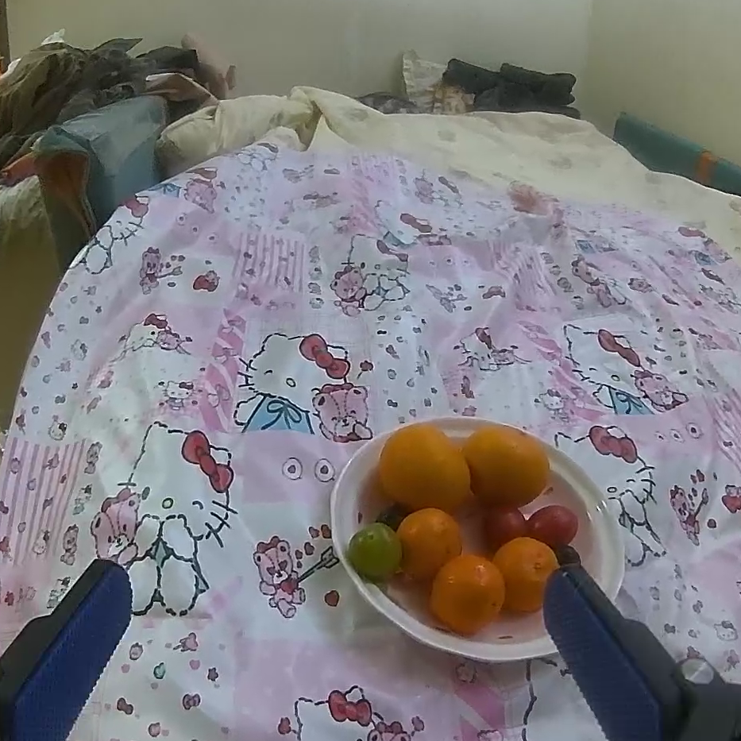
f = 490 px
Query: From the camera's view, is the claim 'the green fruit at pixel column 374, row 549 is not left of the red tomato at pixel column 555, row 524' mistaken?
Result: yes
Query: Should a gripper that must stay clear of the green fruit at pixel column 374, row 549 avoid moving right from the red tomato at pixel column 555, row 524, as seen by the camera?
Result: no
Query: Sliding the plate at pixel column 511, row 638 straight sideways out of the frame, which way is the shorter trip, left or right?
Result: right
